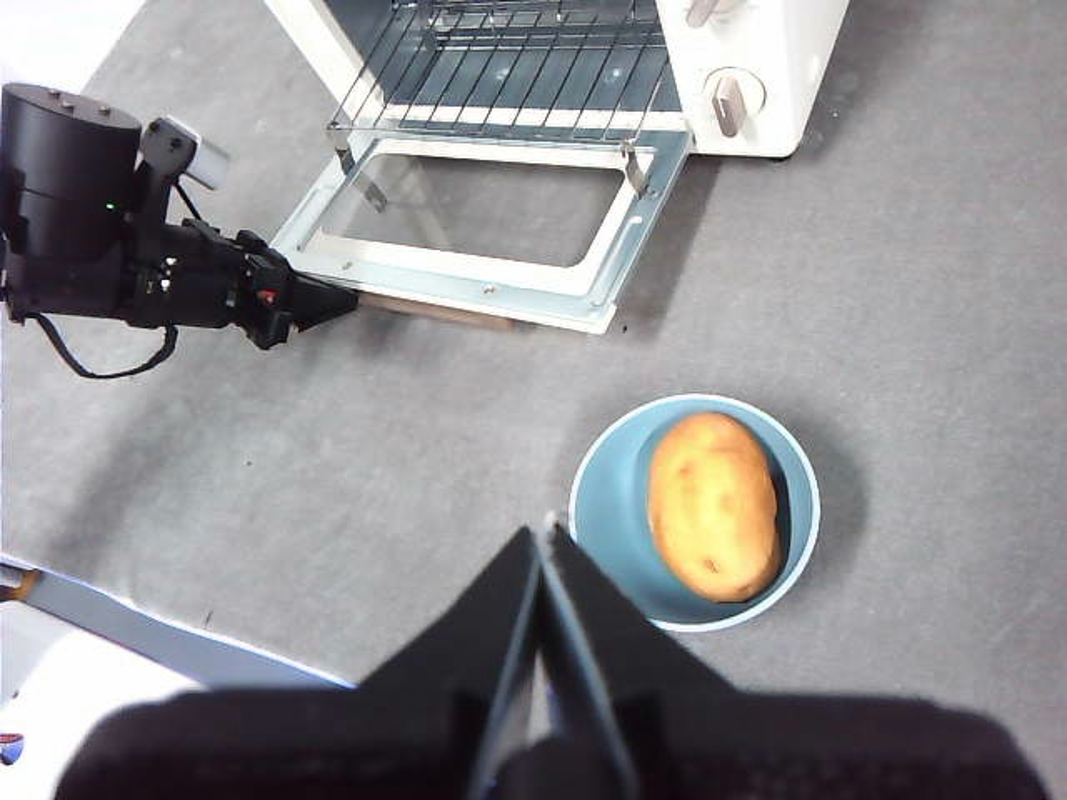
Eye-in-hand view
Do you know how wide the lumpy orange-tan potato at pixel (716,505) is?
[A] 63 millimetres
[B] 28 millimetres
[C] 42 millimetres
A
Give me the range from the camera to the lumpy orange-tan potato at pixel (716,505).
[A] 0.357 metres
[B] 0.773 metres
A
